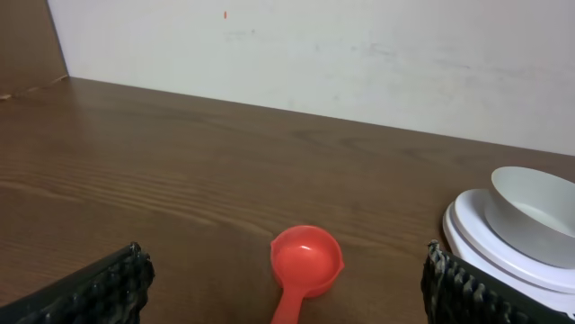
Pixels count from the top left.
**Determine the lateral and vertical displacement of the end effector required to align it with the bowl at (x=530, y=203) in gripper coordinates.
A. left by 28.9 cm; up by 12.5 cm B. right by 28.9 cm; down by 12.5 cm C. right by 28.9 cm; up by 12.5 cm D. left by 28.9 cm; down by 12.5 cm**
B.

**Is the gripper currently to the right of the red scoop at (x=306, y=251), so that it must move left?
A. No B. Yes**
A.

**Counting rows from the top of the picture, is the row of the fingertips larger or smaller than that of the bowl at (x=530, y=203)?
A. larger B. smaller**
A.

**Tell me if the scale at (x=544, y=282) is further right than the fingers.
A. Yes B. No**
A.

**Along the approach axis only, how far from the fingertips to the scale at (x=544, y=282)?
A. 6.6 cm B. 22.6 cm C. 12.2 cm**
C.

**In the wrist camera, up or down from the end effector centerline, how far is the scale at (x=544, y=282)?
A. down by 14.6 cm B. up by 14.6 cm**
A.

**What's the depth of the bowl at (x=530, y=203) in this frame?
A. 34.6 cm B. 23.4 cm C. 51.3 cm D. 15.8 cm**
A.

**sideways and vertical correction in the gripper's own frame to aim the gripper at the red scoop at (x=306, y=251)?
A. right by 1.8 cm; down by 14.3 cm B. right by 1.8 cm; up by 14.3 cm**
A.

